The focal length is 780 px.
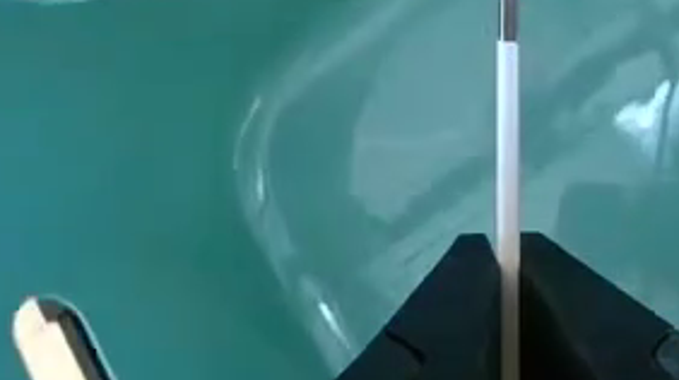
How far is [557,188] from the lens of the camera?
22.8 cm

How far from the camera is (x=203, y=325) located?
23.0 cm

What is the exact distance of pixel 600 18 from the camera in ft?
0.721

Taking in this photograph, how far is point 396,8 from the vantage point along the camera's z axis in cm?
24.6

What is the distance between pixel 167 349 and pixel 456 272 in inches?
5.55

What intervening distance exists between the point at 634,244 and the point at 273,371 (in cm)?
11.3

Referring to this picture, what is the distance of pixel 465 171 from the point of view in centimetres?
24.1

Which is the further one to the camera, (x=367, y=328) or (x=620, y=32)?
(x=367, y=328)

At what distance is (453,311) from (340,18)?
0.180 m

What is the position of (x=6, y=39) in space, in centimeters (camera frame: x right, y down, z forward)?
(-7.6, -3.5, 18.8)

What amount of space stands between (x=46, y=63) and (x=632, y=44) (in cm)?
15.7

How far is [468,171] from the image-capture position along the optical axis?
0.241 m

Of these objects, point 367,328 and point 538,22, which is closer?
point 538,22

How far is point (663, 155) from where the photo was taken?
0.214 m

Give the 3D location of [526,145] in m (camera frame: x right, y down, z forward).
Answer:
(0.057, -0.014, 0.232)

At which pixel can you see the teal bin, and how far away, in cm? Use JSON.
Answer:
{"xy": [90, 104], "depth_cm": 21.3}

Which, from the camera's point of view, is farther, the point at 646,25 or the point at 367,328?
the point at 367,328

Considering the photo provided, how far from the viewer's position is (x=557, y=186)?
0.228m
